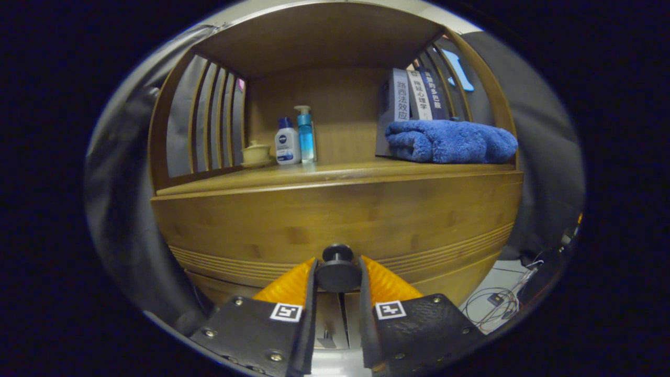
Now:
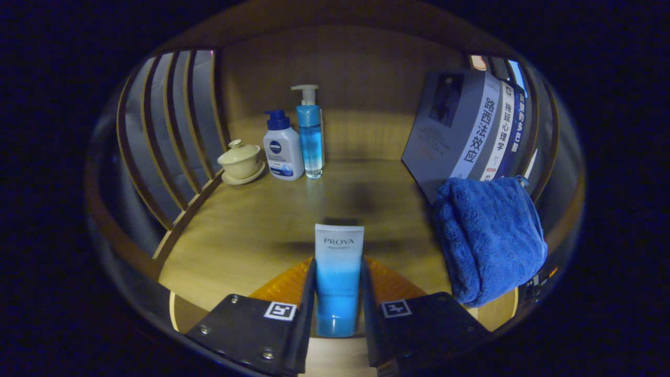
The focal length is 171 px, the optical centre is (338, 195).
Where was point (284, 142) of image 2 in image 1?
[288, 134]
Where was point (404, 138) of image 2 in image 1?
[373, 139]
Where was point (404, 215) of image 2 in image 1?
[371, 160]
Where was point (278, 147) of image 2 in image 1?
[284, 139]
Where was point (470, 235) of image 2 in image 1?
[403, 130]
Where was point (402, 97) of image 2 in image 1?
[365, 111]
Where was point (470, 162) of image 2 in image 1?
[408, 121]
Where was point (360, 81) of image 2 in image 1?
[336, 105]
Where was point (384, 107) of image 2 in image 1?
[354, 119]
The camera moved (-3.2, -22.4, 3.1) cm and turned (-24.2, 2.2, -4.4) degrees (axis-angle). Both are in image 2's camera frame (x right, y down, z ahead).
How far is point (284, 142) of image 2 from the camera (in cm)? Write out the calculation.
Same point in image 1: (288, 134)
Lens distortion: too large to triangulate
Depth ≈ 23.8 cm
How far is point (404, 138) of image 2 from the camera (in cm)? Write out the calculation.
Same point in image 1: (373, 139)
Lens distortion: too large to triangulate
Depth ≈ 33.2 cm
